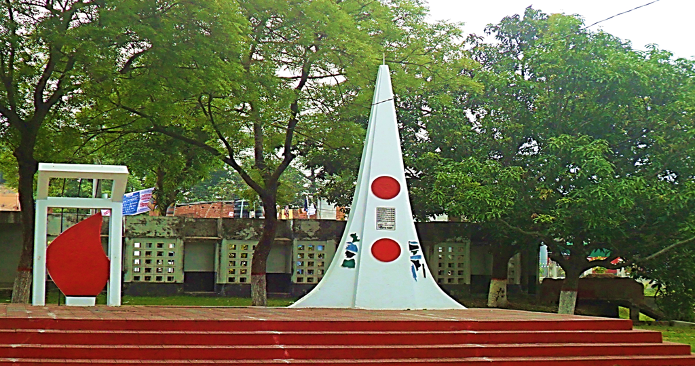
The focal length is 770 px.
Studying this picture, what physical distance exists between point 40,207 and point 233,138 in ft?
18.7

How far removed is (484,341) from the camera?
9070mm

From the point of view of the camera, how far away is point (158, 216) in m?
20.1

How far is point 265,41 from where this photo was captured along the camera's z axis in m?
15.7

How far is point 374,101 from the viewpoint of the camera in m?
13.6

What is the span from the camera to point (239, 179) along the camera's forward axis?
43.1 metres

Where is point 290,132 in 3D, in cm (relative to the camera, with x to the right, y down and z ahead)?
(-128, -112, 1708)

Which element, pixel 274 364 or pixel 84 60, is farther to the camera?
pixel 84 60

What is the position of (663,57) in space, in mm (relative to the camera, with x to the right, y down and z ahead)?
(6856, -2725, 16609)

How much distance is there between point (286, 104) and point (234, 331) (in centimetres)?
752

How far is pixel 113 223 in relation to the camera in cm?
1150

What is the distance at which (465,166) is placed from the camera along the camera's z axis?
16.8 metres

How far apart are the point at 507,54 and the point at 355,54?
587cm

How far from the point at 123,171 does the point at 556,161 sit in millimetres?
9513

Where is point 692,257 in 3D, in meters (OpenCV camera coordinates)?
(7.85, 1.70, 17.41)

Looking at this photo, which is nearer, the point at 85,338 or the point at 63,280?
the point at 85,338

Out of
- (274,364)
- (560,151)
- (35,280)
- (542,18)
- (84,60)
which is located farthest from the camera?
(542,18)

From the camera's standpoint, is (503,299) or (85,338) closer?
(85,338)

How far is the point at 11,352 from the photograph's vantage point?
7.61 m

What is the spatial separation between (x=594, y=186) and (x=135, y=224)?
37.7 ft

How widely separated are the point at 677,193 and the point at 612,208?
140cm

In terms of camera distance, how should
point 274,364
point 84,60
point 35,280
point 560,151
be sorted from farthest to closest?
1. point 560,151
2. point 84,60
3. point 35,280
4. point 274,364

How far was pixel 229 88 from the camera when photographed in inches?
563
